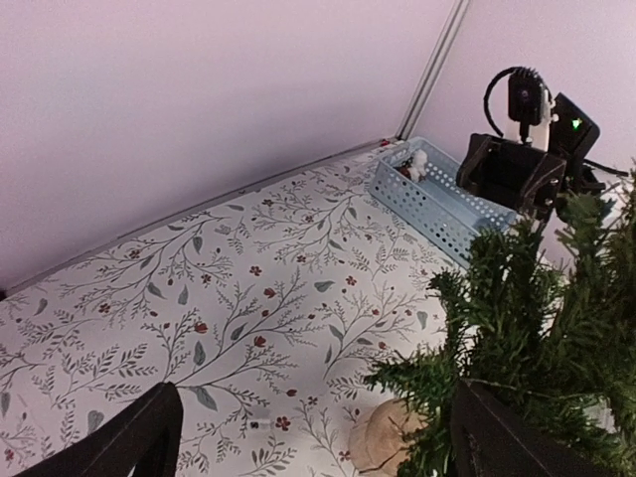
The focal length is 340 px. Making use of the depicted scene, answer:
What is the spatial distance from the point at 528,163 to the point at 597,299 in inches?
7.67

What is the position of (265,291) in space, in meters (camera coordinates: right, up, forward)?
(-0.066, -0.078, 0.451)

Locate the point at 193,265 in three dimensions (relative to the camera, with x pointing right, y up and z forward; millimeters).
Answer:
(-167, -44, 444)

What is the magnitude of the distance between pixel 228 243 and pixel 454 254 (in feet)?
1.32

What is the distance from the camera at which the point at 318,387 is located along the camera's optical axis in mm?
377

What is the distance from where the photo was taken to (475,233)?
0.54 meters

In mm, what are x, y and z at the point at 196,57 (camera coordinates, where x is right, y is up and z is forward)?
(-147, 219, 364)

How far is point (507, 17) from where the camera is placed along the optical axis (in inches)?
23.71

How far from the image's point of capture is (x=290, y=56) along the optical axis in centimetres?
47.1

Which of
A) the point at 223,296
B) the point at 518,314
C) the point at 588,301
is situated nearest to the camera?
the point at 588,301

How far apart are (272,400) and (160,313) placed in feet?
0.57

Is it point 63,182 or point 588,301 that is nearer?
point 588,301

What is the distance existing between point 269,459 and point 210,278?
24.3cm

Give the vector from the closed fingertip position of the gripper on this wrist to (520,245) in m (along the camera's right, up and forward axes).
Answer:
(0.131, 0.044, 0.096)

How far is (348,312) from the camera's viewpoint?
46.3 cm

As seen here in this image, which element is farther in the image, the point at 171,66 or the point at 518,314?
the point at 171,66

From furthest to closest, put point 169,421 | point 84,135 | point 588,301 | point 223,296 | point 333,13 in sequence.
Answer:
point 333,13 > point 223,296 > point 84,135 > point 588,301 > point 169,421

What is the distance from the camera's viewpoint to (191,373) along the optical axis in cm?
34.5

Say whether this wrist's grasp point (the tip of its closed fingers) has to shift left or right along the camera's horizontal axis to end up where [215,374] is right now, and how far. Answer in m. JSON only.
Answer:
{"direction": "left", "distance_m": 0.114}

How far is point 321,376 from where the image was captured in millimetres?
388

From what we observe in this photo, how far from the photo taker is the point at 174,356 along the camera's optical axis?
0.35m

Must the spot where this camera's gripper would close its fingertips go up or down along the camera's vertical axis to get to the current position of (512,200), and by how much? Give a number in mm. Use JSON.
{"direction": "up", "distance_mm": 87}

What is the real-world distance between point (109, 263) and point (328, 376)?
0.33 m

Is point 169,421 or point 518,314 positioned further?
point 518,314

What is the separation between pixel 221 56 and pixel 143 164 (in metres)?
0.18

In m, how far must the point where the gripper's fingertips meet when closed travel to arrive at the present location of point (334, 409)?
0.31

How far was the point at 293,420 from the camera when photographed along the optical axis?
1.116ft
